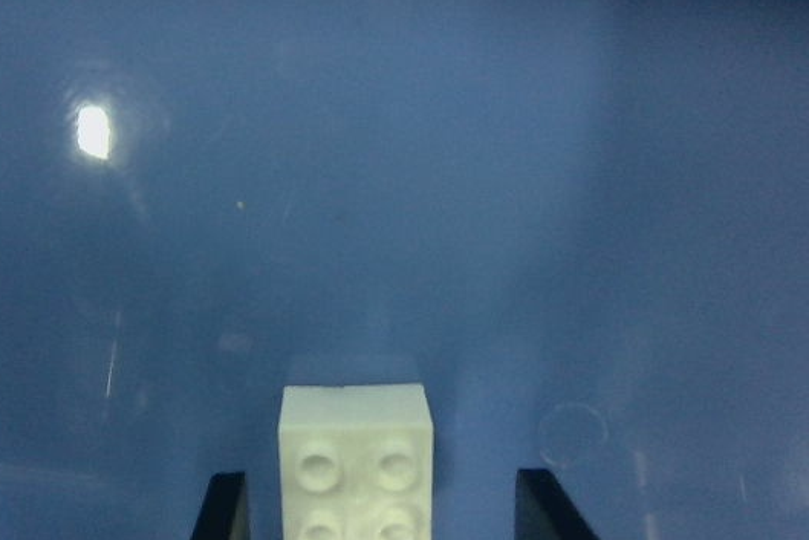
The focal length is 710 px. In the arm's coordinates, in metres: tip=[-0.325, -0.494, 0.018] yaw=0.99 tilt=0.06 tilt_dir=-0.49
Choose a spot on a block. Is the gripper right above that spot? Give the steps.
Block: at (354, 473)
Where the gripper would land: (376, 492)
Error right in the image ≈ -0.006 m
Error up in the image ≈ 0.005 m
Image right, in the arm's axes = (cos(yaw), sin(yaw)) = (cos(0.99), sin(0.99)) = (0.549, 0.836)
Image up, in the arm's axes = (-sin(yaw), cos(yaw)) = (-0.836, 0.549)
Move = error right × image right + error up × image up = -0.006 × (0.549, 0.836) + 0.005 × (-0.836, 0.549) = (-0.007, -0.002) m
New position = tip + move = (-0.325, -0.494) + (-0.007, -0.002) = (-0.332, -0.496) m
Length of the move = √((-0.007)² + (-0.002)²) = 0.007 m
Lined up (within 0.02 m)? 0.007 < 0.02, so yes
